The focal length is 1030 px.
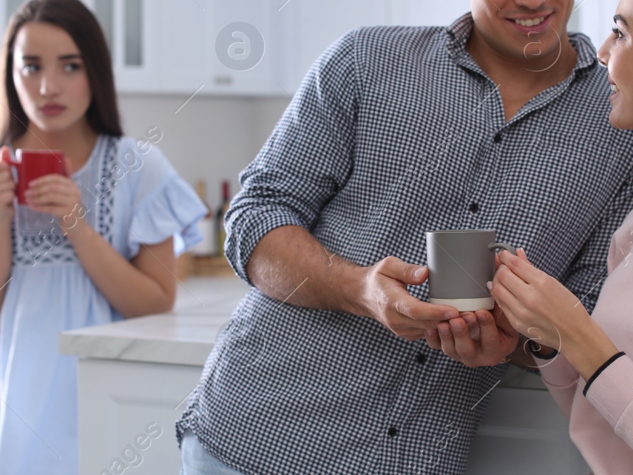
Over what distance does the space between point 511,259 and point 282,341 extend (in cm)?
39

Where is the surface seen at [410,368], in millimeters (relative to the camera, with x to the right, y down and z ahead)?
(120, 167, 1321)

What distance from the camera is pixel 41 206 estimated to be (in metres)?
1.92

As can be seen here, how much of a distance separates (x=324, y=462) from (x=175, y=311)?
0.79 m

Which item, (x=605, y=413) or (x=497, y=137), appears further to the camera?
(x=497, y=137)

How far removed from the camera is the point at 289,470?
1.31m

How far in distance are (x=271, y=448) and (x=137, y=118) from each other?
2.40 m

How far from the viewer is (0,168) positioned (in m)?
1.96

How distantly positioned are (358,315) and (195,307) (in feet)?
2.75

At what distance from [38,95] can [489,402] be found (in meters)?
1.12

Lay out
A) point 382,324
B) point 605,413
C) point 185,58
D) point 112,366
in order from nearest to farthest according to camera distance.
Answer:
1. point 605,413
2. point 382,324
3. point 112,366
4. point 185,58

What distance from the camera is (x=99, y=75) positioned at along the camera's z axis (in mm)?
2088

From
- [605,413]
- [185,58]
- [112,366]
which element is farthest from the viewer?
[185,58]

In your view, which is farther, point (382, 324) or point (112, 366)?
point (112, 366)

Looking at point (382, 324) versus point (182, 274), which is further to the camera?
point (182, 274)

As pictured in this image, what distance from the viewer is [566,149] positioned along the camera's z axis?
130 cm

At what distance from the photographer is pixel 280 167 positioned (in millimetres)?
1386

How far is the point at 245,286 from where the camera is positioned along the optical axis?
11.2 feet

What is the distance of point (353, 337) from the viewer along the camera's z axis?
4.37 feet

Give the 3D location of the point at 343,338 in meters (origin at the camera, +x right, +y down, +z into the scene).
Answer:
(0.04, 0.13, 1.34)

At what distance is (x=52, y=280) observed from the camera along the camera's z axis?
6.64ft

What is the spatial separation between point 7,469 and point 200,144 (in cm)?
215

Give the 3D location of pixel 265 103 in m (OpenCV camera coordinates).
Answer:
(-0.20, -0.53, 4.13)
